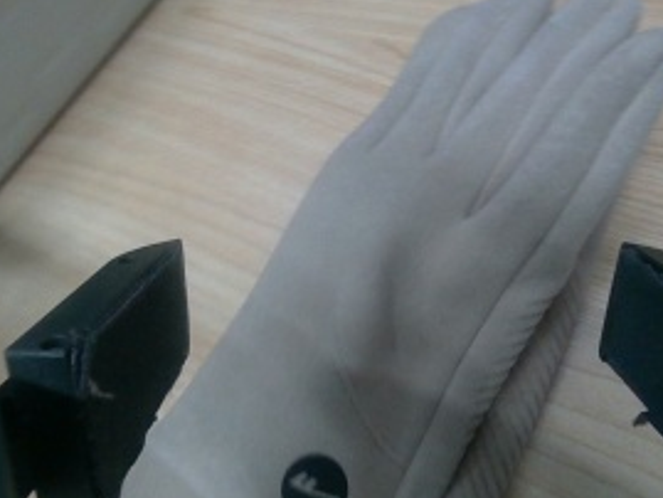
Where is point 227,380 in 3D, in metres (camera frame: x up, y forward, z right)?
(-0.035, 0.144, -0.028)

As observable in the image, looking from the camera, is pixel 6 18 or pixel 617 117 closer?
pixel 617 117

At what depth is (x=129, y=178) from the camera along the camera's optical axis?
235 mm

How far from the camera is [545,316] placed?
0.502 ft

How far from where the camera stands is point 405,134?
0.536 ft

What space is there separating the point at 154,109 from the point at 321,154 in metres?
0.094

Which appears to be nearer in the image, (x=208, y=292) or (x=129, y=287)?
(x=129, y=287)

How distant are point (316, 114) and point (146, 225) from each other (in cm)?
8.3

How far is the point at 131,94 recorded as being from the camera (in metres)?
0.263

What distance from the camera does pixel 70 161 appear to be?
9.91 inches

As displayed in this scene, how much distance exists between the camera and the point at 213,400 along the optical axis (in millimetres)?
143

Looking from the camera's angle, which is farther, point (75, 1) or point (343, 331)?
point (75, 1)

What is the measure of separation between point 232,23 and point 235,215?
11.7cm

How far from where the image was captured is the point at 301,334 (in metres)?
0.141

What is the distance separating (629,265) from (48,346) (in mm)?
85

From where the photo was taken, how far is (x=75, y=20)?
0.256 m

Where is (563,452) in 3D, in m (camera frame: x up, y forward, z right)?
(-0.054, 0.139, 0.061)

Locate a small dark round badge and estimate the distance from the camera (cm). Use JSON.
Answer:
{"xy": [314, 486], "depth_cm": 12.2}
